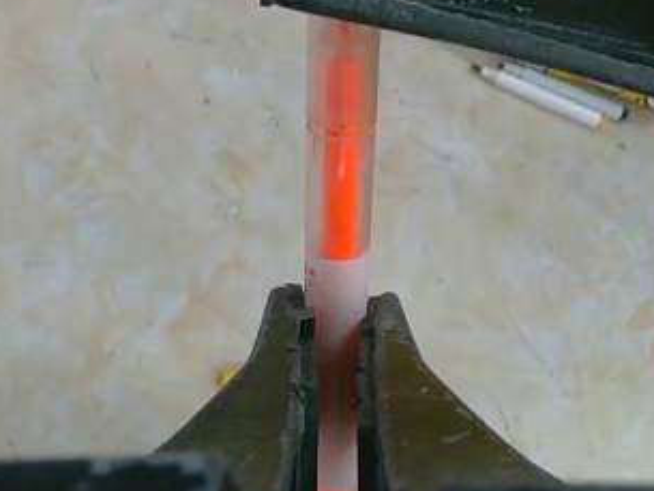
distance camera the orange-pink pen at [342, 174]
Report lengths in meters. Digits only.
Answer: 0.117
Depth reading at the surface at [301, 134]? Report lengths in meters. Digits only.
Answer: 0.439
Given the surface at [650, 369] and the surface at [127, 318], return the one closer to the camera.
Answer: surface at [127, 318]
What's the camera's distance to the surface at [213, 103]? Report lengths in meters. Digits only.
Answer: 0.431
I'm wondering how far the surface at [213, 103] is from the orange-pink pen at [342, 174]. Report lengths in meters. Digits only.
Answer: 0.325
